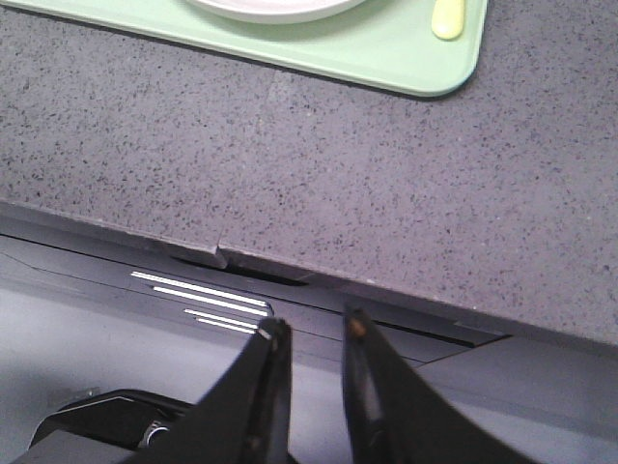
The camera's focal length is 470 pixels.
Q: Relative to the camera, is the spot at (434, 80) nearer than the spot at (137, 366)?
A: Yes.
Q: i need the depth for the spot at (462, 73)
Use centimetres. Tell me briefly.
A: Roughly 32.4 cm from the viewpoint.
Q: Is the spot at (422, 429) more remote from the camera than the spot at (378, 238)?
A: No.
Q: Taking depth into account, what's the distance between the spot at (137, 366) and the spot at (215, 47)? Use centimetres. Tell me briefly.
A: They're about 84.1 cm apart.
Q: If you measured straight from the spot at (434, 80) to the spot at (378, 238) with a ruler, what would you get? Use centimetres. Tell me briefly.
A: About 12.1 cm.
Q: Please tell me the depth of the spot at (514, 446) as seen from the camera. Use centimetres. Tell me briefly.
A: Estimated at 91.0 cm.
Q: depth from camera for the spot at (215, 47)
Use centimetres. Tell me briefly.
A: 33.6 cm.
